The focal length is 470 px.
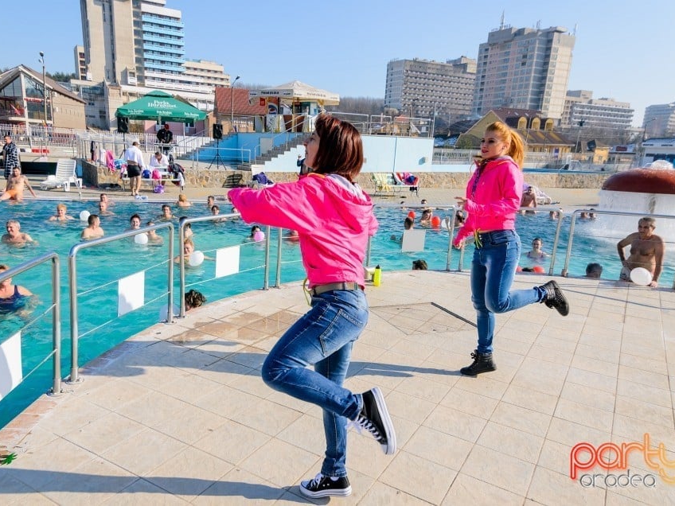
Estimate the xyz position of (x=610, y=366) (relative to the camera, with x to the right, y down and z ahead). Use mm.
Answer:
(2496, 1040, 4410)

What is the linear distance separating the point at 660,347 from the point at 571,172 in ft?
115

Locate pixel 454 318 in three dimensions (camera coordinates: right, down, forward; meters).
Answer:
(1.37, 0.78, 5.61)

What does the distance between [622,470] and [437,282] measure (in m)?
4.39

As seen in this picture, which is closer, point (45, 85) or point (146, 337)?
point (146, 337)

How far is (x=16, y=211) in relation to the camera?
44.1 feet

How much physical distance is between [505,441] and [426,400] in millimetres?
651

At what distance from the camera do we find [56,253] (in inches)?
125

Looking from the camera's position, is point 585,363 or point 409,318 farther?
point 409,318

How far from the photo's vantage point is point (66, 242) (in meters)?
11.5

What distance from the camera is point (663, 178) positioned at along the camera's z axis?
13557mm

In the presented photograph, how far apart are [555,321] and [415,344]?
1963mm

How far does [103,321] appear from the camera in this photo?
7.34 metres

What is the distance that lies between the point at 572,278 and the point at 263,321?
17.4 ft

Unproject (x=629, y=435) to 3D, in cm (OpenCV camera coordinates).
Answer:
(200, 125, 330)

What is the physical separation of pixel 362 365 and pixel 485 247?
147 cm

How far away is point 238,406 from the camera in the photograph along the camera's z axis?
337cm

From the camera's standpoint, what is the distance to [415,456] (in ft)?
9.58

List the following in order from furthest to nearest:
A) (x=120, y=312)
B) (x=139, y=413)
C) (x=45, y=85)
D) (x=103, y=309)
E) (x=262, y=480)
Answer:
(x=45, y=85) → (x=103, y=309) → (x=120, y=312) → (x=139, y=413) → (x=262, y=480)

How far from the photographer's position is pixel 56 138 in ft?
91.6

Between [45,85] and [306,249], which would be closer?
[306,249]

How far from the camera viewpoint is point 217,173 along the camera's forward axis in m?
21.4

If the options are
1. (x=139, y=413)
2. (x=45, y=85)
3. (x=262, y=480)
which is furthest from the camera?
(x=45, y=85)
